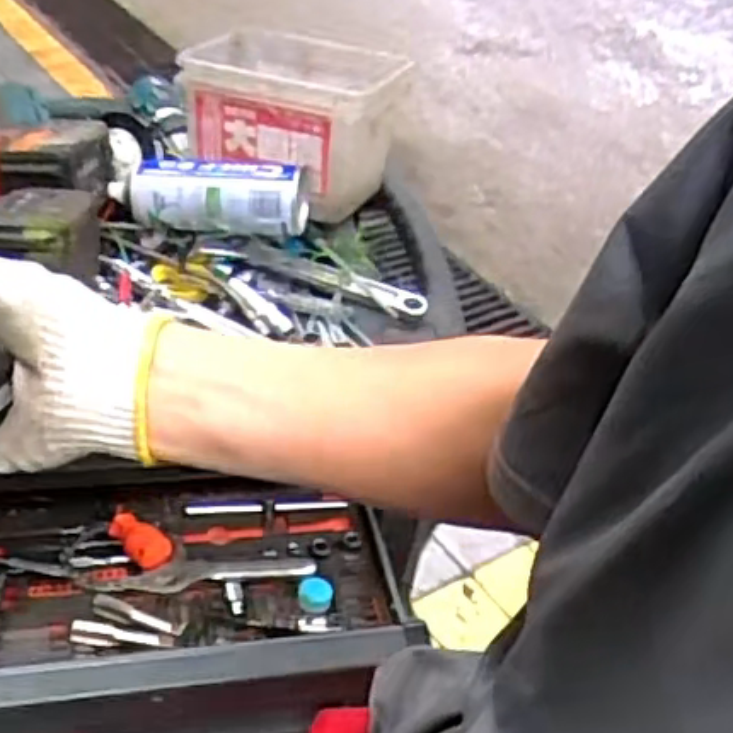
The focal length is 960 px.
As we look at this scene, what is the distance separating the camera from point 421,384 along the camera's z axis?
18.56 inches

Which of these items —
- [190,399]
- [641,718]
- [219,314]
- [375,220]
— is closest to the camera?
[641,718]

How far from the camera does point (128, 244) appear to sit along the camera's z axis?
91.4cm

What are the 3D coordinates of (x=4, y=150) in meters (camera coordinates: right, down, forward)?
(-0.321, -0.191, 0.831)

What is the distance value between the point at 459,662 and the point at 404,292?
0.38 metres

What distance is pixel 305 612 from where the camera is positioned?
81.9cm

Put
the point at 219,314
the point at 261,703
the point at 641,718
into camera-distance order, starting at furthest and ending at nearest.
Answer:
the point at 219,314 > the point at 261,703 > the point at 641,718

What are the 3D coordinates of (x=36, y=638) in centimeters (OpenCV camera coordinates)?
(-27.1, 22.3, 76.6)

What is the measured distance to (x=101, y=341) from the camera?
467 millimetres

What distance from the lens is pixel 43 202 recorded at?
0.78 meters

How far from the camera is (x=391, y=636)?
77.6cm

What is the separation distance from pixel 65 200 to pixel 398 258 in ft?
1.07

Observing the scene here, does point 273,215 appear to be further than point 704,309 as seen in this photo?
Yes

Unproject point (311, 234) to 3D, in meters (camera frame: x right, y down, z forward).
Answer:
(-0.054, -0.127, 0.920)

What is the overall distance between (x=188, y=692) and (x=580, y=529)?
0.48 m

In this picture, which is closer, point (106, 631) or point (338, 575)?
point (106, 631)

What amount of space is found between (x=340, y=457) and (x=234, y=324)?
1.319ft

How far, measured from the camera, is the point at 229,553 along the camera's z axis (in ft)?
2.80

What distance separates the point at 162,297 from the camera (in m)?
0.85

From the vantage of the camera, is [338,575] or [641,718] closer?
[641,718]

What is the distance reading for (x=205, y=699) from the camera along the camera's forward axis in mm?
738

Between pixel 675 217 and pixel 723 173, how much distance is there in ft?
0.06

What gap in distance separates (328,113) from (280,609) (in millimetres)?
447
